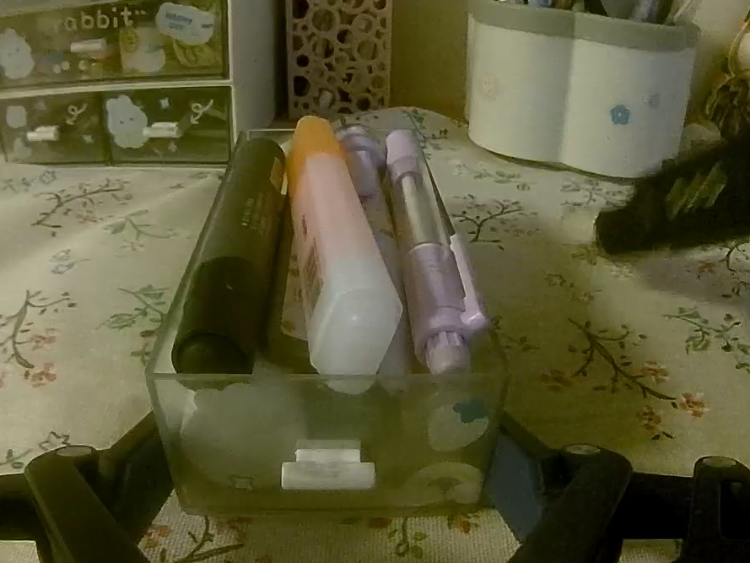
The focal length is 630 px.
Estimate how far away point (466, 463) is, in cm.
12.3
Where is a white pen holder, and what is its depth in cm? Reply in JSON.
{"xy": [589, 93], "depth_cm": 30.3}
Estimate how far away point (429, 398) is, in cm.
11.6
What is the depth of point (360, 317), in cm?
11.9
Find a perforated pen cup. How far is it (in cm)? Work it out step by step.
Position in the image: (341, 20)
Edge pixels: (286, 46), (391, 46)
Apparent size = 391 - 286 = 105 px
Physical size ~ 6.7 cm
Depth = focal length * physical size / apparent size = 630 * 6.7 / 105 = 40.2 cm
